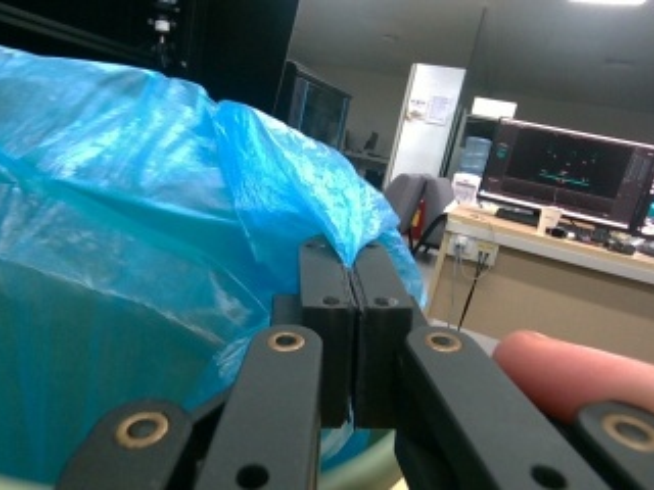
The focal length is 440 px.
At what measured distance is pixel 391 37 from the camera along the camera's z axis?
4.752 meters

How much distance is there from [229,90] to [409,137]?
12.602 ft

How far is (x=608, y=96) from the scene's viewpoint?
14.473 feet

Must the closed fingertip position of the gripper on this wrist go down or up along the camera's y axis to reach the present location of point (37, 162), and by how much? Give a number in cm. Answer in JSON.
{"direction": "up", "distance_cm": 3.4}

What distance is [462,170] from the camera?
4.861 m

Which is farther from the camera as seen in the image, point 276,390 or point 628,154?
point 628,154

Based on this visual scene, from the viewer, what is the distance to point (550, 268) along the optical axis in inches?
61.77

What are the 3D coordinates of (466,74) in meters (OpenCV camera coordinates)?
(1.454, -1.784, 4.716)

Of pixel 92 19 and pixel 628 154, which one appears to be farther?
pixel 628 154

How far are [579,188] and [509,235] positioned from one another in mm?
555

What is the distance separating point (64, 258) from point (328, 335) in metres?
0.081

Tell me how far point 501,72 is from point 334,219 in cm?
513.8

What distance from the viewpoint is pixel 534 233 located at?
158.6 cm

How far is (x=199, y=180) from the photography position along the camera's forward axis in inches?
5.09

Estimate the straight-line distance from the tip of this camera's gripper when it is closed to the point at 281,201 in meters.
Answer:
0.026

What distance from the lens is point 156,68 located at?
136.3 cm

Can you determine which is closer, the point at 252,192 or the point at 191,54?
the point at 252,192

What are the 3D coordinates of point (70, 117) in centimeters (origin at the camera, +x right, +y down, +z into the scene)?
(-8.6, -4.3, 14.3)

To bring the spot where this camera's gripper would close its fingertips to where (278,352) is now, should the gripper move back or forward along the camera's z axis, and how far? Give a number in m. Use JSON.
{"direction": "back", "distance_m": 0.044}

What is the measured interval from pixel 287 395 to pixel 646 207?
222.4cm

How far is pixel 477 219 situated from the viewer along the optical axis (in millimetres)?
1677

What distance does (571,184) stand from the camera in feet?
6.282

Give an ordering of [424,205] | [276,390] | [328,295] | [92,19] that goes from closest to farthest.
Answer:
[276,390]
[328,295]
[92,19]
[424,205]

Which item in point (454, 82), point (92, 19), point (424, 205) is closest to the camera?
point (92, 19)

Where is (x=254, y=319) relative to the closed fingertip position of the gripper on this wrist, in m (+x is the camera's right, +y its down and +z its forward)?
(-0.022, 0.012, 0.008)

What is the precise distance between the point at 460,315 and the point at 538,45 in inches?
152.55

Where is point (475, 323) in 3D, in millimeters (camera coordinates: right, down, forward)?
(545, 291, 1672)
